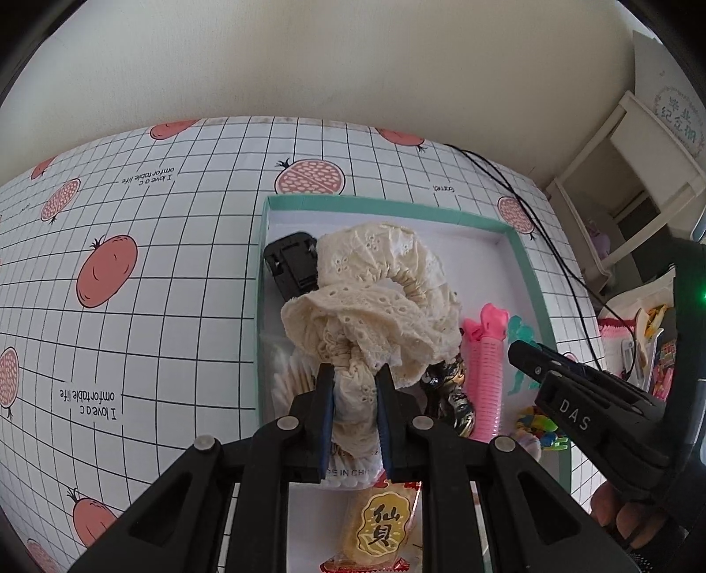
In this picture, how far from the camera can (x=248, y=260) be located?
0.186m

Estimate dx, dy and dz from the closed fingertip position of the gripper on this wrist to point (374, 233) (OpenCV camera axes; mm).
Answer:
(11, -69, 0)

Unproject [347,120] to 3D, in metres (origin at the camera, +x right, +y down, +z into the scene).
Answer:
(-0.007, -0.266, 0.330)

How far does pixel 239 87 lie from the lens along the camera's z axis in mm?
256

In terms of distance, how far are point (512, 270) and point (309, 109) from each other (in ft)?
1.091

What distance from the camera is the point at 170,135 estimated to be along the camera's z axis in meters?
0.221

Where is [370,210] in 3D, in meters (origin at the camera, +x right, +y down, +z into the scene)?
(0.015, -0.072, 0.202)

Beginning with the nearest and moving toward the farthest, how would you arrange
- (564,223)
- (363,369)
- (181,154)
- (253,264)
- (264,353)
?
(363,369) < (264,353) < (253,264) < (181,154) < (564,223)

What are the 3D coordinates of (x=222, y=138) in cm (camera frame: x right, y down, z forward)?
(-14.2, -18.0, 23.3)

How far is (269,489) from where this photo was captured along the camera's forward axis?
5.0 cm

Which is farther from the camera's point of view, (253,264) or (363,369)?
(253,264)

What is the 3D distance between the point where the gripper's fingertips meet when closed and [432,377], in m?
0.048

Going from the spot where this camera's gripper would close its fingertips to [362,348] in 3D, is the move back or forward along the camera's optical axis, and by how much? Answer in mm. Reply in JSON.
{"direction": "back", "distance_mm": 25}

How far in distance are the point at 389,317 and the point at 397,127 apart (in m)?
0.361

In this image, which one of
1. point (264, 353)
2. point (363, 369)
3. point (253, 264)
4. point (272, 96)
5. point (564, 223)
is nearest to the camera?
point (363, 369)

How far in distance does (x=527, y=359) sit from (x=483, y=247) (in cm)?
13.1

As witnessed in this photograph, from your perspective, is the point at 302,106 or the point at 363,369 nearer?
the point at 363,369

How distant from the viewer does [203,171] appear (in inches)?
8.24

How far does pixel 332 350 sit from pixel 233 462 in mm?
61

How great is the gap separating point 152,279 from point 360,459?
0.184 metres

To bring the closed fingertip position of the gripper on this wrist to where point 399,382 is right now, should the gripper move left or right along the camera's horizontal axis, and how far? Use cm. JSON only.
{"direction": "right", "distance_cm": 2.0}

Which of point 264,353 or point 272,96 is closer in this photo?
point 264,353

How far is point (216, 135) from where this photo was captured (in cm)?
23.3

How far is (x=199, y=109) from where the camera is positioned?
0.270 m

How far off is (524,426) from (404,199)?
23.0 cm

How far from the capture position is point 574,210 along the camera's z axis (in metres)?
0.347

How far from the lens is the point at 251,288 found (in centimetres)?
17.8
